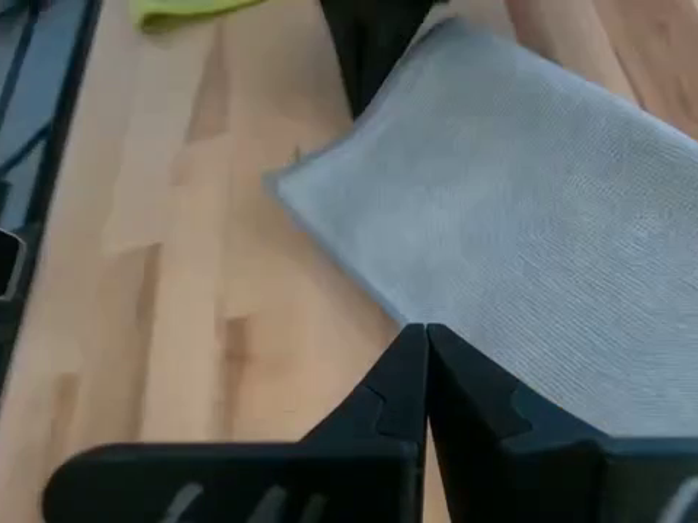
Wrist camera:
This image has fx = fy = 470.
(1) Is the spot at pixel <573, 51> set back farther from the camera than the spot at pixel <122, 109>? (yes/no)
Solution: No.
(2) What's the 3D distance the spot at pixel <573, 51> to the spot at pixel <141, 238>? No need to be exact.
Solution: Approximately 26 centimetres.
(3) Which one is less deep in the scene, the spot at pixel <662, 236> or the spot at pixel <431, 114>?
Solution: The spot at pixel <662, 236>.
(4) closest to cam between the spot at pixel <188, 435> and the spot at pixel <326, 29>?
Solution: The spot at pixel <188, 435>.
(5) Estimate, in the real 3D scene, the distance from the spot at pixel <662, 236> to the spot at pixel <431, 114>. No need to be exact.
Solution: Approximately 12 centimetres.
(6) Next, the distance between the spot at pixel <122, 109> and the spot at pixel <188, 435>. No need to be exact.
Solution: Approximately 24 centimetres.
